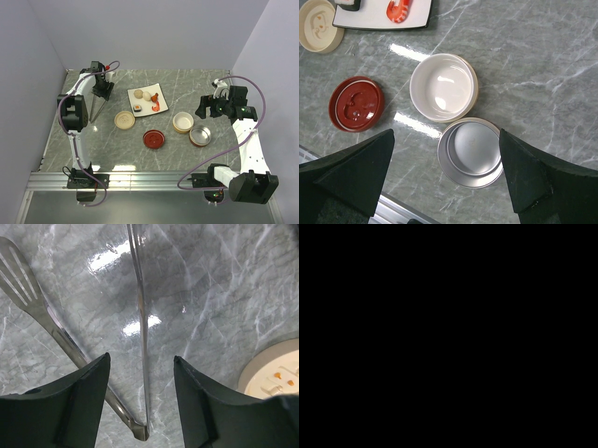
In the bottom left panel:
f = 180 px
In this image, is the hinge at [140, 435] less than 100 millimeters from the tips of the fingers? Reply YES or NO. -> NO
